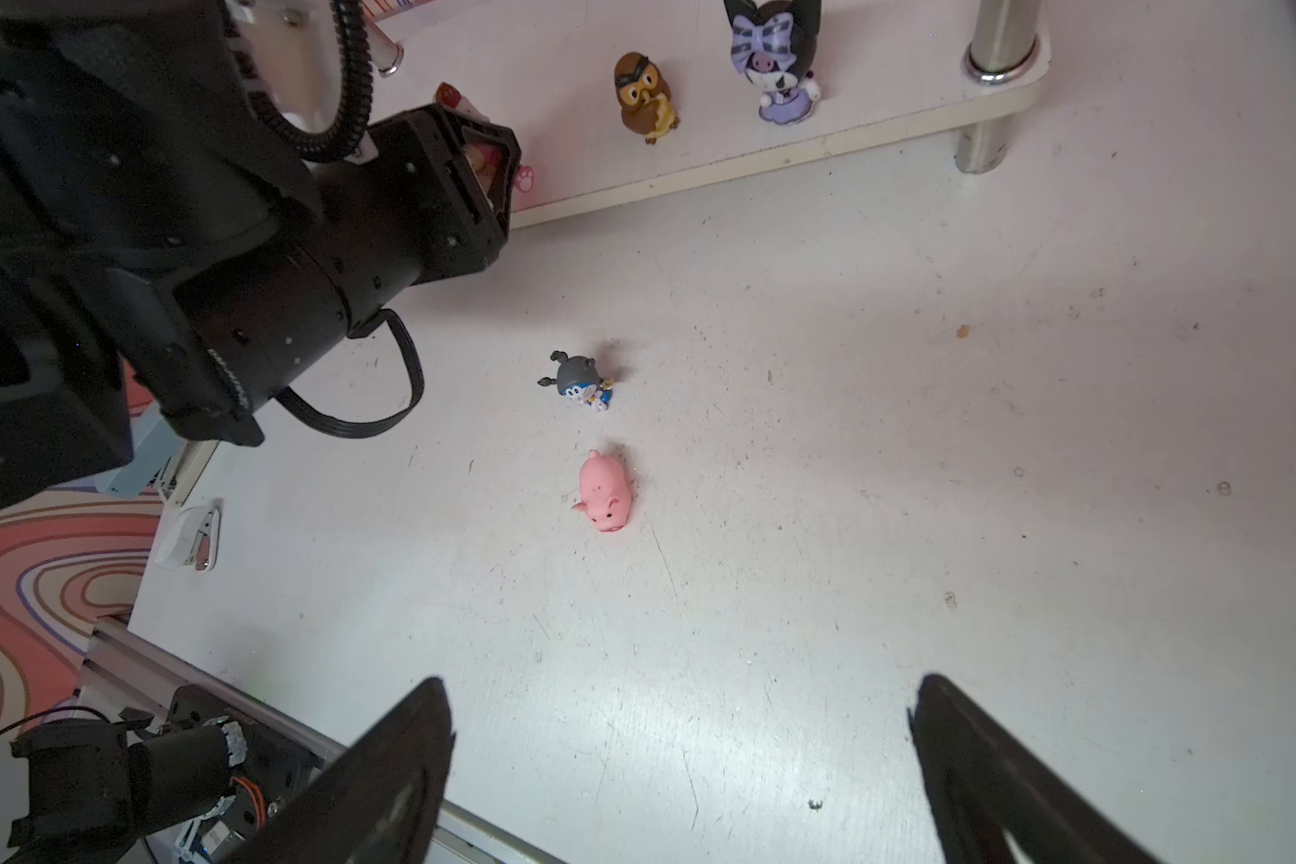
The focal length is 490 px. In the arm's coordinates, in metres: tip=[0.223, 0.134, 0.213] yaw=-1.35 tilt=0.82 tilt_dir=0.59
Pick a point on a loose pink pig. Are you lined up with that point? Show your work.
Loose pink pig: pixel (605, 491)
Where the gripper would land if it went straight down: (812, 623)
Offset right in the image ≈ -0.125 m
Offset up in the image ≈ 0.073 m
Image right, in the arm's axes = (cos(yaw), sin(yaw)) = (cos(-1.35), sin(-1.35)) = (0.219, -0.976)
Image up, in the arm's axes = (-sin(yaw), cos(yaw)) = (0.976, 0.219)
Move = offset right × image right + offset up × image up = -0.125 × (0.219, -0.976) + 0.073 × (0.976, 0.219) = (0.044, 0.138) m
New position = tip + move = (0.223, 0.134) + (0.044, 0.138) = (0.267, 0.272) m
Length of the move = √(0.044² + 0.138²) = 0.145 m
Lined up (within 0.02 m)? 0.145 ≥ 0.02, so no
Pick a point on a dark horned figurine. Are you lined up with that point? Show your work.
Dark horned figurine: pixel (773, 56)
Where the gripper would land if it went straight down: (812, 623)
Offset right in the image ≈ 0.013 m (measured parallel to the ground, though from here the point appears left of the landing spot)
Offset up in the image ≈ 0.244 m
Image right, in the arm's axes = (cos(yaw), sin(yaw)) = (cos(-1.35), sin(-1.35)) = (0.219, -0.976)
Image up, in the arm's axes = (-sin(yaw), cos(yaw)) = (0.976, 0.219)
Move = offset right × image right + offset up × image up = 0.013 × (0.219, -0.976) + 0.244 × (0.976, 0.219) = (0.241, 0.041) m
New position = tip + move = (0.223, 0.134) + (0.241, 0.041) = (0.464, 0.175) m
Length of the move = √(0.241² + 0.041²) = 0.244 m
Lined up (within 0.02 m)? 0.244 ≥ 0.02, so no
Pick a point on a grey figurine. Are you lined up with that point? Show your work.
Grey figurine: pixel (582, 380)
Where the gripper would land if it went straight down: (812, 623)
Offset right in the image ≈ -0.139 m
Offset up in the image ≈ 0.143 m
Image right, in the arm's axes = (cos(yaw), sin(yaw)) = (cos(-1.35), sin(-1.35)) = (0.219, -0.976)
Image up, in the arm's axes = (-sin(yaw), cos(yaw)) = (0.976, 0.219)
Move = offset right × image right + offset up × image up = -0.139 × (0.219, -0.976) + 0.143 × (0.976, 0.219) = (0.109, 0.167) m
New position = tip + move = (0.223, 0.134) + (0.109, 0.167) = (0.332, 0.301) m
Length of the move = √(0.109² + 0.167²) = 0.199 m
Lined up (within 0.02 m)? 0.199 ≥ 0.02, so no
